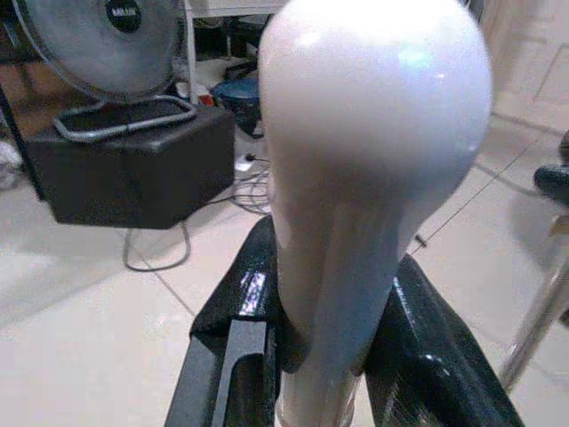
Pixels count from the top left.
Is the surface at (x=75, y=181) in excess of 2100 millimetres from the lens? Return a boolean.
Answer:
false
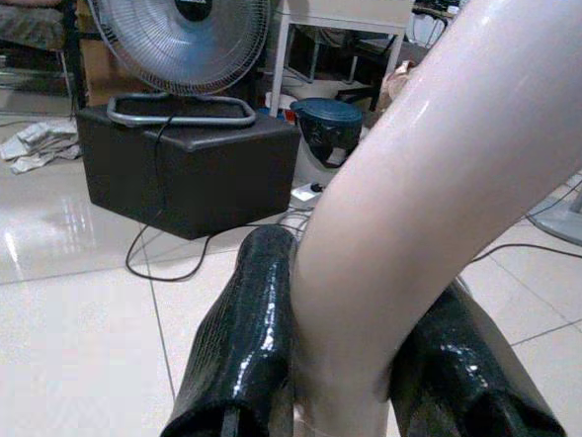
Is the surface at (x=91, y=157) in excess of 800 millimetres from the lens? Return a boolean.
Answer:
true
